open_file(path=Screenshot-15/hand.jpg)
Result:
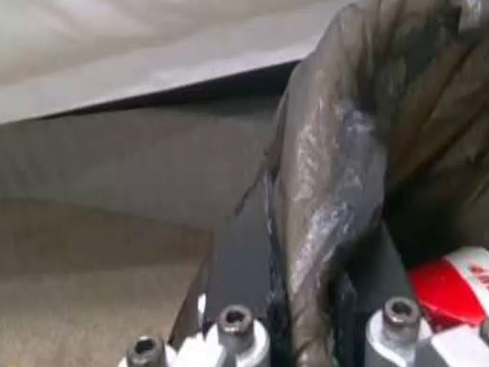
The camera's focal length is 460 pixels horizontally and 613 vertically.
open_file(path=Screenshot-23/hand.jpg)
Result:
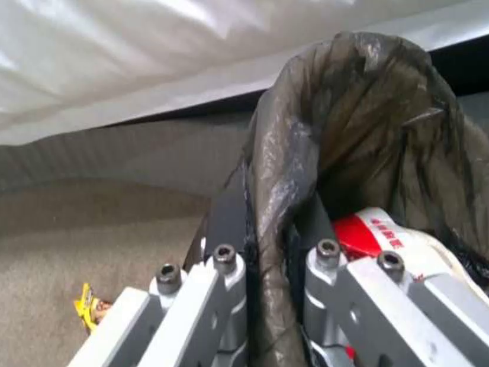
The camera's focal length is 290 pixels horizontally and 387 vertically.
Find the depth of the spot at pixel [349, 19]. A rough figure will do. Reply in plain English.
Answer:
In camera coordinates, the spot at pixel [349, 19] has a depth of 345 millimetres.
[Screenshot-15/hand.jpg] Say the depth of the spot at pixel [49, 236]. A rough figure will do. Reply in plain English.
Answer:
The spot at pixel [49, 236] is at a depth of 721 millimetres.
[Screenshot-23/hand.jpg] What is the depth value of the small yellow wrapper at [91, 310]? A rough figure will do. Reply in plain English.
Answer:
Looking through the camera, the small yellow wrapper at [91, 310] is about 522 millimetres away.
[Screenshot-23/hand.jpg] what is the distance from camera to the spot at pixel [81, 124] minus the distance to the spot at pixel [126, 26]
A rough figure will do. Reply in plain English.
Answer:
With the spot at pixel [126, 26] set to zero depth, the spot at pixel [81, 124] sits at 98 millimetres.
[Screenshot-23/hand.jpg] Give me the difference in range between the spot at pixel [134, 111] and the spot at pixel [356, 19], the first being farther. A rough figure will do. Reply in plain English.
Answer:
Compared with the spot at pixel [356, 19], the spot at pixel [134, 111] is farther from the lens by 83 millimetres.
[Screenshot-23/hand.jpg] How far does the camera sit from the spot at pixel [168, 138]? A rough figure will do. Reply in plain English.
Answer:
The range from the camera to the spot at pixel [168, 138] is 587 millimetres.
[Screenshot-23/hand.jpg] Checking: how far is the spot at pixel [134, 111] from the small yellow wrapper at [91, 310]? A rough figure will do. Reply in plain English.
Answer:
In the real scene, the spot at pixel [134, 111] and the small yellow wrapper at [91, 310] are separated by 297 millimetres, point to point.
